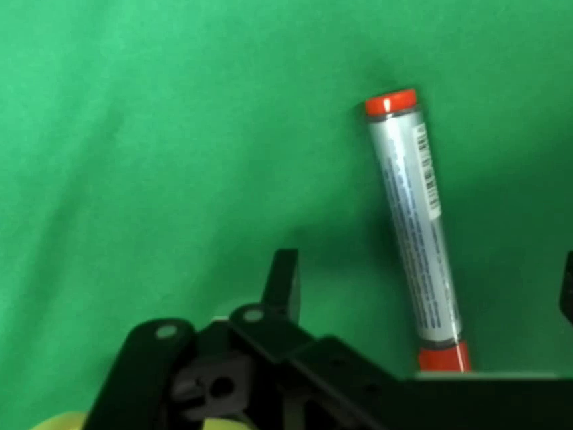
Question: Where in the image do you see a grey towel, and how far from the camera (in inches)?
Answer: no grey towel in view

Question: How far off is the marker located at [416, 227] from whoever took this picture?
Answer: 6.4in

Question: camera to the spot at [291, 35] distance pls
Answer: 6.3in

